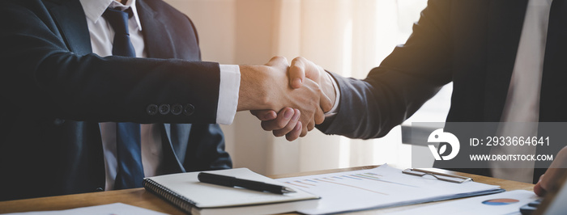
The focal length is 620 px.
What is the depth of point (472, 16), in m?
1.272
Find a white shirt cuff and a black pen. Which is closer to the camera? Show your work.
White shirt cuff: pixel (228, 94), depth ≈ 104.4 cm
Black pen: pixel (242, 183), depth ≈ 81.5 cm
Compare the depths: 81.5 < 104.4
Closer: black pen
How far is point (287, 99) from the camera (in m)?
1.225
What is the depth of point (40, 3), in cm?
115.0
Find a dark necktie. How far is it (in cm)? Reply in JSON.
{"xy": [125, 128], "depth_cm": 123.6}
